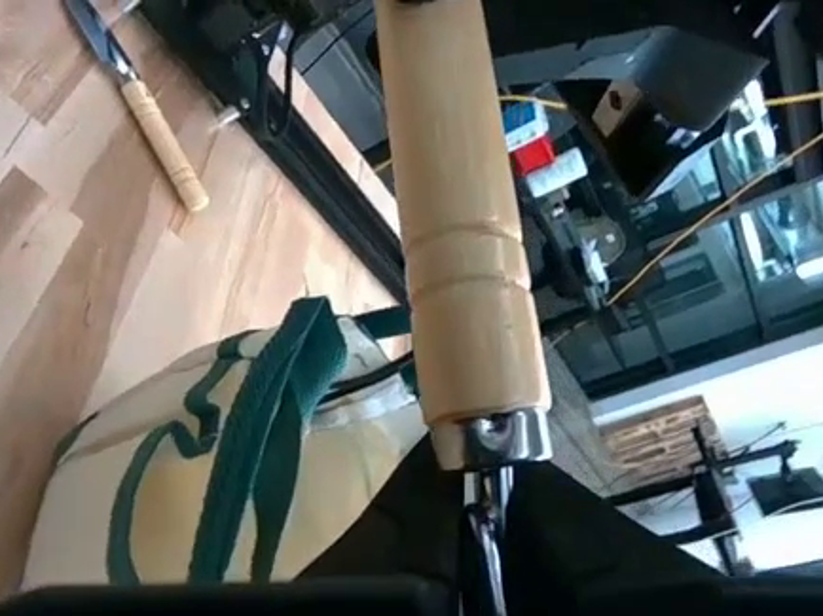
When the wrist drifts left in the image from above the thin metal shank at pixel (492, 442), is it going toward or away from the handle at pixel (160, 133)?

toward

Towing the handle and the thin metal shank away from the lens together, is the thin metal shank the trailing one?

yes

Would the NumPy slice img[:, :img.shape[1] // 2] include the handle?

yes

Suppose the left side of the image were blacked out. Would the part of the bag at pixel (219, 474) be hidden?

yes

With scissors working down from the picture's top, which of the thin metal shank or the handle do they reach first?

the handle

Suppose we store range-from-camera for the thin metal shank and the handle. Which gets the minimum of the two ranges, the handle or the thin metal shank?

the thin metal shank

